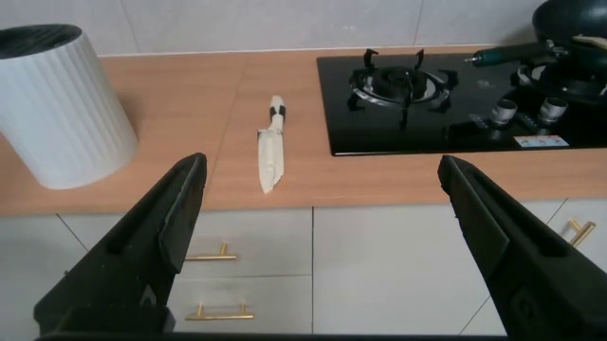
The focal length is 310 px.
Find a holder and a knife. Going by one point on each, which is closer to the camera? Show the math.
Holder: at (62, 108), depth ≈ 39.6 cm
Knife: at (272, 155), depth ≈ 49.4 cm
Comparison: 39.6 < 49.4
Closer to the camera: holder
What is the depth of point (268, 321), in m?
0.841
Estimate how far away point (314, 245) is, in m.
0.562
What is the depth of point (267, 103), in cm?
63.7
